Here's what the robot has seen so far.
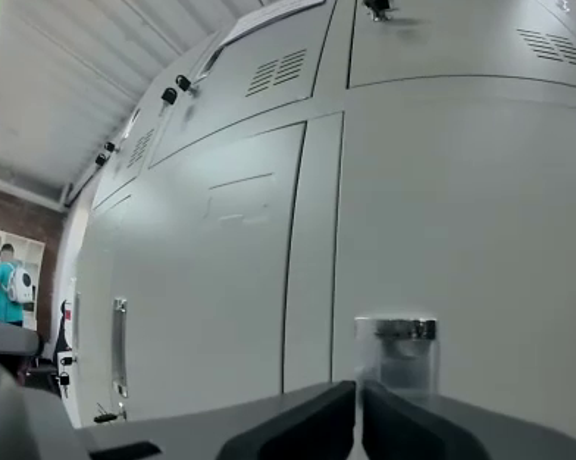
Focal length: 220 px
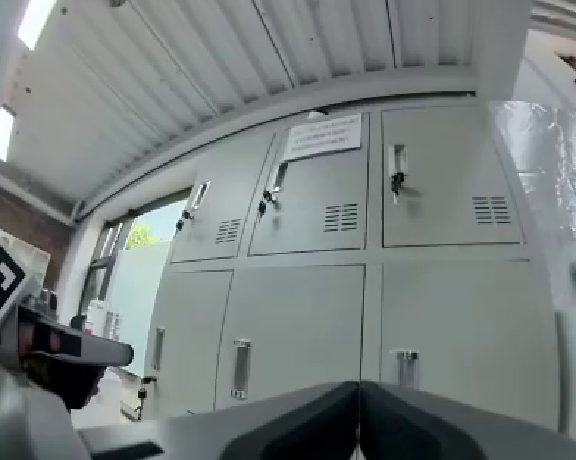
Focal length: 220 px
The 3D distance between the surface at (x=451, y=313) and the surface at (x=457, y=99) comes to 59.8 in.
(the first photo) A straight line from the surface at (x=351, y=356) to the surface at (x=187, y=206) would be 7.7 in long.
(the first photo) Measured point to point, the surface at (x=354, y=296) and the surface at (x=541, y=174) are 5.2 in apart.
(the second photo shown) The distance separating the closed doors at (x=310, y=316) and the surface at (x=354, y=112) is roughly 22.3 in.
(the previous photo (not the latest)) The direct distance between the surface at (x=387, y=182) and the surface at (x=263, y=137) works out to 4.7 in.
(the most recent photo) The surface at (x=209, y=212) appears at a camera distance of 26.1 in.
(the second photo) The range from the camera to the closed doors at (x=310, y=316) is 14.3 in.
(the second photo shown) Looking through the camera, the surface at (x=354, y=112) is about 23.8 in away.
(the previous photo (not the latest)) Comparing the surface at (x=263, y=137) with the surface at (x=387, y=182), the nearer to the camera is the surface at (x=387, y=182).
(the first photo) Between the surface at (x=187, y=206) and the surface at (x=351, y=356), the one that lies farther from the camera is the surface at (x=187, y=206).
